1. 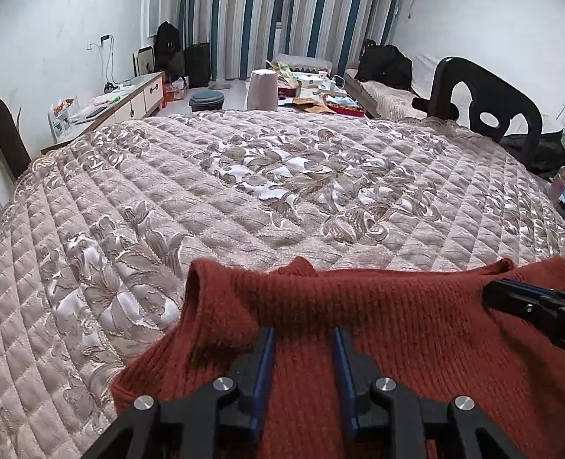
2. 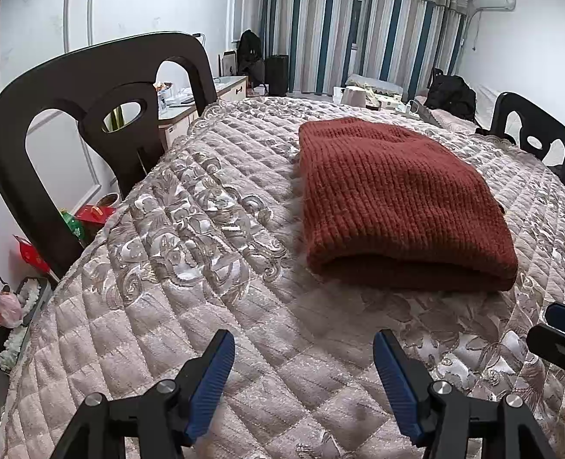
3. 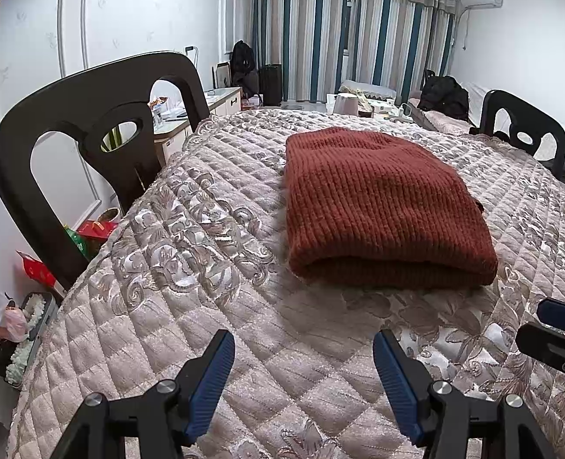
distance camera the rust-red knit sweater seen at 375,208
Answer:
It's 16.9 cm away.
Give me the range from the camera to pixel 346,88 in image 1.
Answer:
270.0 cm from the camera.
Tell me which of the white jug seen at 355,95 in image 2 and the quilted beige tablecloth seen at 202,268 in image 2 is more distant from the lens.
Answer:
The white jug is the farther one.
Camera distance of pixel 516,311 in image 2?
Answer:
It's about 14.7 cm away.
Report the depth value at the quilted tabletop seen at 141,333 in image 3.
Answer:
Somewhere near 15.2 cm.
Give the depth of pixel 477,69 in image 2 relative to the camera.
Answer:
Somewhere near 251.0 cm.
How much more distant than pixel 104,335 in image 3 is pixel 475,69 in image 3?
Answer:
Pixel 475,69 in image 3 sits 228.5 cm further back.
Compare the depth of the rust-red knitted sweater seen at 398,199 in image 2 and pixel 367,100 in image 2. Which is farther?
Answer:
That would be pixel 367,100 in image 2.
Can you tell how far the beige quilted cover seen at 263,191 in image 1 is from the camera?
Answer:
Maybe 22.9 cm.
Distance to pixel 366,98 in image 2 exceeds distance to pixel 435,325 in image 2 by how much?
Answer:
About 135.3 cm.
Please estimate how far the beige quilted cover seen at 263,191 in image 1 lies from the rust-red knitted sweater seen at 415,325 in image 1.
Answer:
About 16.2 cm apart.
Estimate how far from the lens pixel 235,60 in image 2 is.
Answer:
Roughly 298.5 cm.
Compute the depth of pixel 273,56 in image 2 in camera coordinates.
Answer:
Somewhere near 325.5 cm.
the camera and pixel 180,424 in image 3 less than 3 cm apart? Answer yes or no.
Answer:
No
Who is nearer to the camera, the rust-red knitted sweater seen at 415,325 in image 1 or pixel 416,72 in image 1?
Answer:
It's the rust-red knitted sweater seen at 415,325 in image 1.
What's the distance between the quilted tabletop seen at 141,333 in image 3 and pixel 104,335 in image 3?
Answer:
They're about 3.3 cm apart.
